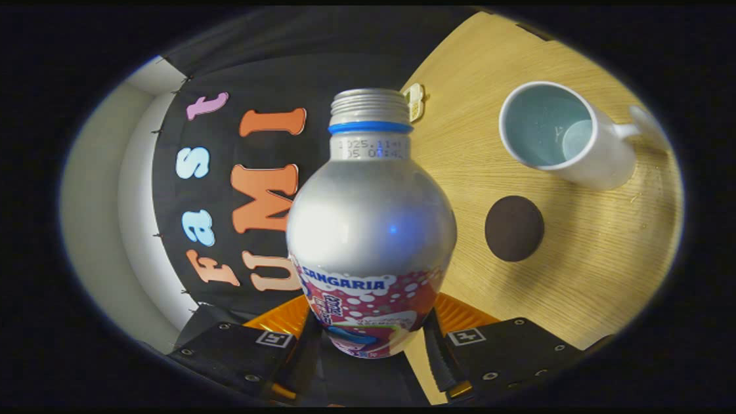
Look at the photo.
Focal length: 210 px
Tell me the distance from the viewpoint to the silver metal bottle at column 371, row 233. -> Maybe 6.5 centimetres.
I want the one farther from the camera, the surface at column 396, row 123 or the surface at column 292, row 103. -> The surface at column 292, row 103 is farther.
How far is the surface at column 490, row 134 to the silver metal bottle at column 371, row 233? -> About 24.5 centimetres.
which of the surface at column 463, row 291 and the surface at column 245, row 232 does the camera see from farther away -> The surface at column 245, row 232 is deeper.
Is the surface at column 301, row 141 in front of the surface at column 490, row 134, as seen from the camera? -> no
